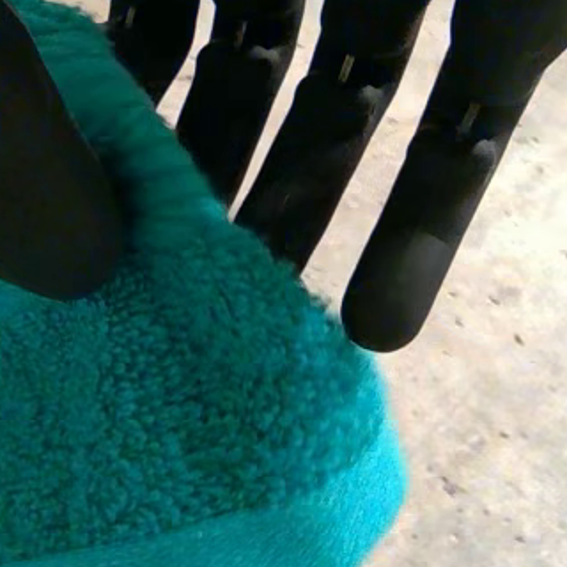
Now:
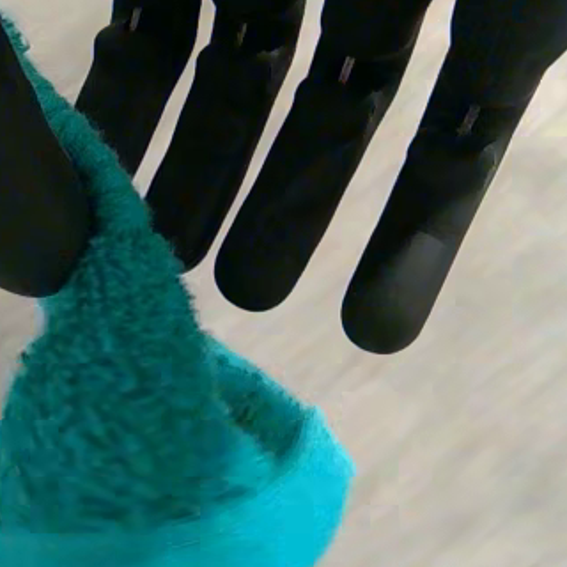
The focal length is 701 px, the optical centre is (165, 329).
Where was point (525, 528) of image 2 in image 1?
out of view
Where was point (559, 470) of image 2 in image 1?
out of view
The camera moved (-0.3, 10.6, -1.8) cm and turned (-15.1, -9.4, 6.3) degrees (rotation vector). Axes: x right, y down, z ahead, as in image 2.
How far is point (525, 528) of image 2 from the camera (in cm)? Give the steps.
Same point in image 1: out of view, so can't triangulate
Estimated depth ≈ 44.2 cm
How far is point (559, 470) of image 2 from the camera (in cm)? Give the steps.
Same point in image 1: out of view, so can't triangulate
Estimated depth ≈ 44.0 cm
